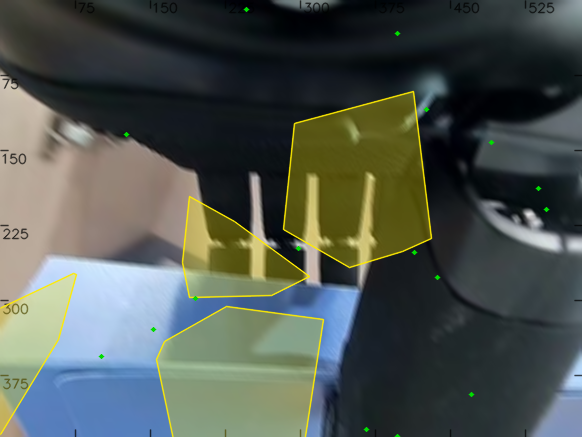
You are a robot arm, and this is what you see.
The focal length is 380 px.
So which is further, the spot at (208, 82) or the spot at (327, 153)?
the spot at (327, 153)
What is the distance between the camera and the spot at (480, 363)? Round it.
3 in
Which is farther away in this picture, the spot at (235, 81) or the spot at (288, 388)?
the spot at (288, 388)
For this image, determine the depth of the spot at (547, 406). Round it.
3 in
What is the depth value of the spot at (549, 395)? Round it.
3 in
